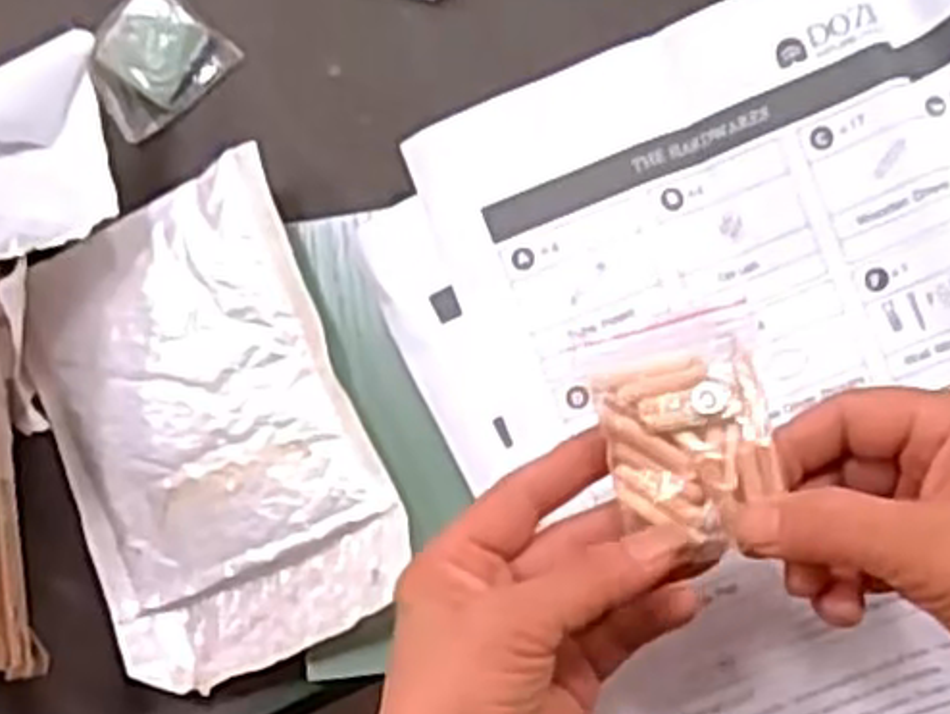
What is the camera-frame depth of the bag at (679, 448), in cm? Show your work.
Edges: (648, 324), (716, 560)
Physical size parallel to the image plane: about 7.5 cm
Apparent size = sqrt((716 - 648)^2 + (560 - 324)^2) = 246 px
Focal length: about 1270 px
Depth = focal length * physical size / apparent size = 1270 * 7.5 / 246 = 38.7 cm
